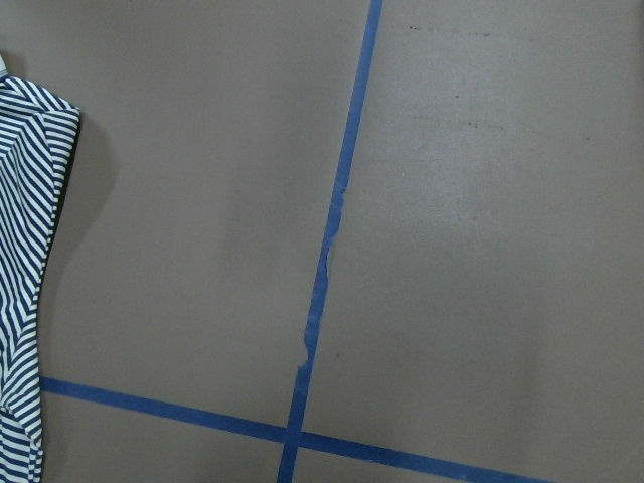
The range from the camera to the surface at column 76, row 248 is 36 centimetres.
The range from the camera to the surface at column 419, row 457 is 30 centimetres.
The distance from the camera to the surface at column 372, row 188 is 35 centimetres.
The distance from the surface at column 174, row 272 to the surface at column 419, row 457 is 21 centimetres.
The surface at column 174, row 272 is at a depth of 35 centimetres.
Looking through the camera, the surface at column 104, row 200 is about 37 centimetres away.
